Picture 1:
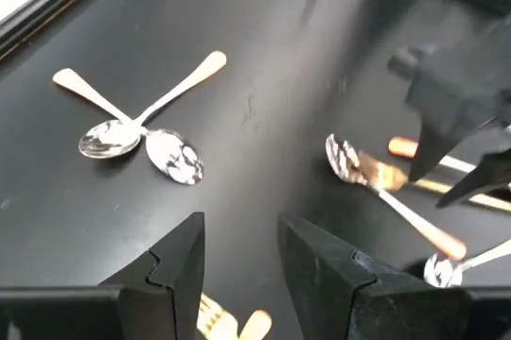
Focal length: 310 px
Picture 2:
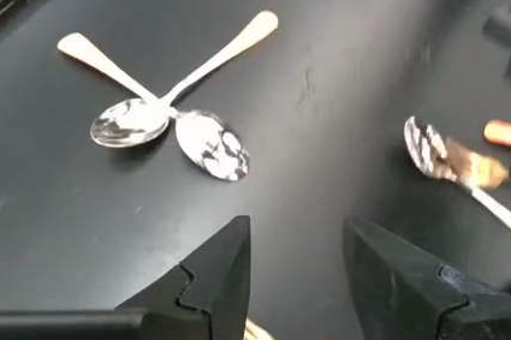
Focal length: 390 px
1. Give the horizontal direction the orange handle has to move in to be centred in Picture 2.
left
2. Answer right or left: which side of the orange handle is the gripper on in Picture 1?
left
